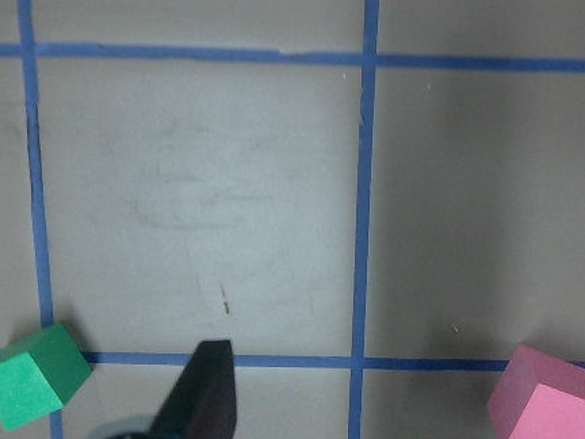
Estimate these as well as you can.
- What's the along-axis gap between the gripper tips and the pink cube at x=549, y=411? I need it in mm. Return JSON.
- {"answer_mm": 257}
- sideways move needed to align with the pink cube at x=549, y=411? I need it in mm. Return JSON. Count right as positive.
- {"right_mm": 102}
- The green cube at x=31, y=378: still ahead of the fingertips after they advance 500 mm in the direction they face? Return JSON.
- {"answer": false}
- The green cube at x=31, y=378, relative to the gripper: left side or right side? Return JSON.
- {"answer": "left"}
